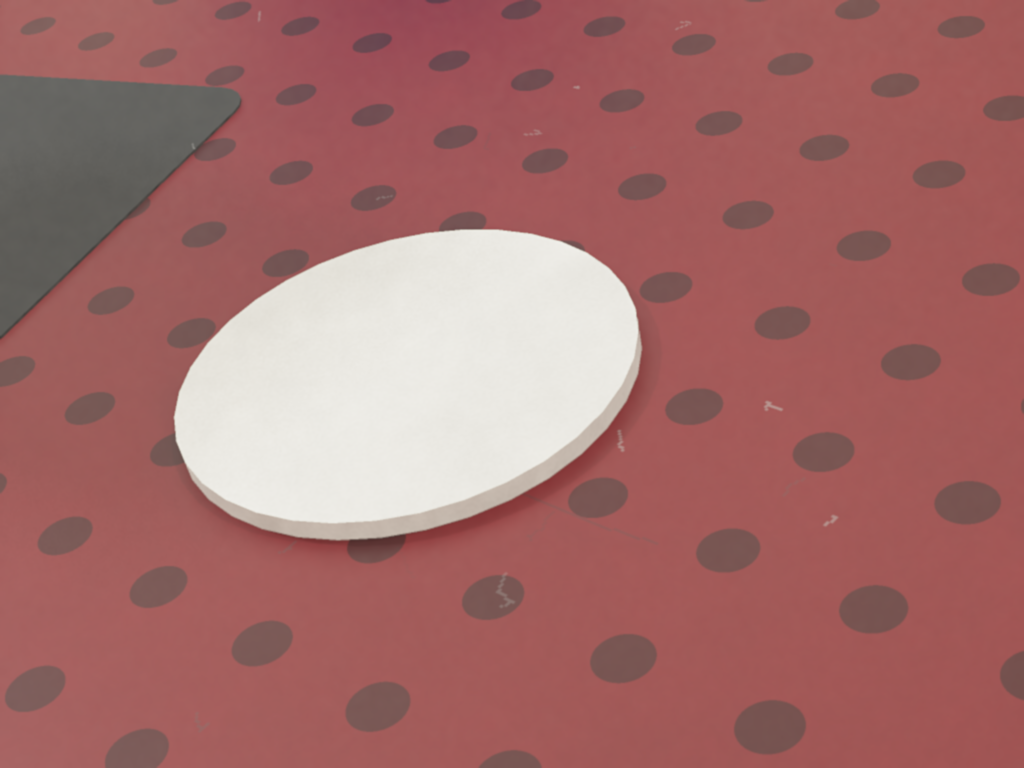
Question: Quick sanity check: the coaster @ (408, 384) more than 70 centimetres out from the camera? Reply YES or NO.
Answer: NO.

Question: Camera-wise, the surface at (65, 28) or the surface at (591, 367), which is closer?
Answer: Looking at the surface at (65, 28) and the surface at (591, 367), the camera sits closer to the surface at (591, 367).

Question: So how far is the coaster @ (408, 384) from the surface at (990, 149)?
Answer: distance from the coaster @ (408, 384) to the surface at (990, 149) is roughly 13.1 centimetres

